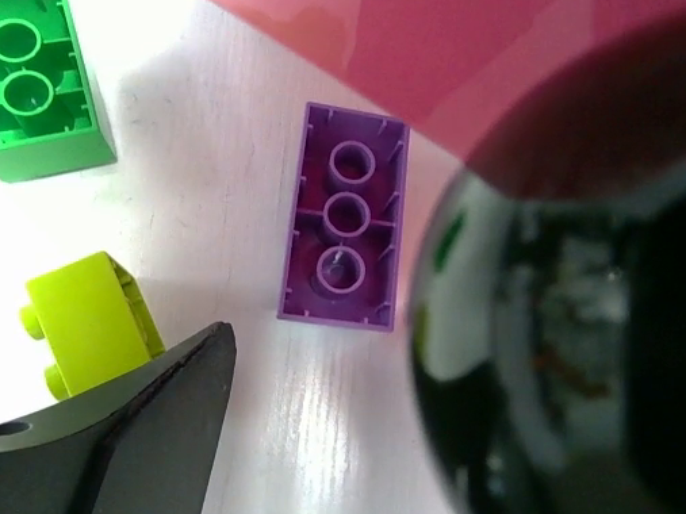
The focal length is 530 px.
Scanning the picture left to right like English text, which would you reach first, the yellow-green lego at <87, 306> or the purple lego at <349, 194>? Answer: the yellow-green lego
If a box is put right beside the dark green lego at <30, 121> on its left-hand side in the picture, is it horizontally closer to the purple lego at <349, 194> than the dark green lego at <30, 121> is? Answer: no
